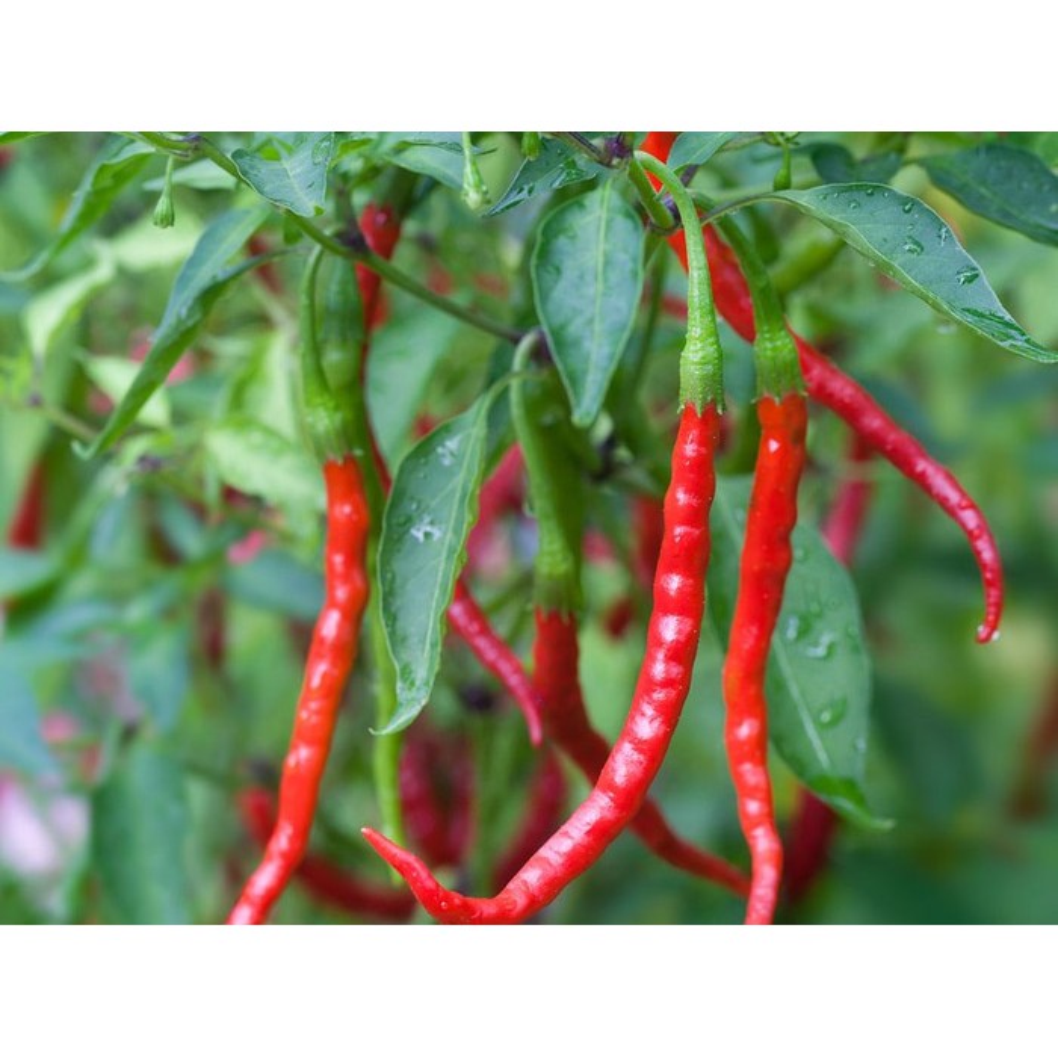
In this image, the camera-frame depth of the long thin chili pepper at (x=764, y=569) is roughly 0.50 m.
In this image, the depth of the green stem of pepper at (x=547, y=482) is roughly 0.53 m.
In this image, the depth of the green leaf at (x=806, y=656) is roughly 0.55 m.
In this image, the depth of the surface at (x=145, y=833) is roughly 0.68 m.
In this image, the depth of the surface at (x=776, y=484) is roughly 0.50 m.
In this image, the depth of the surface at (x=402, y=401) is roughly 0.64 m.
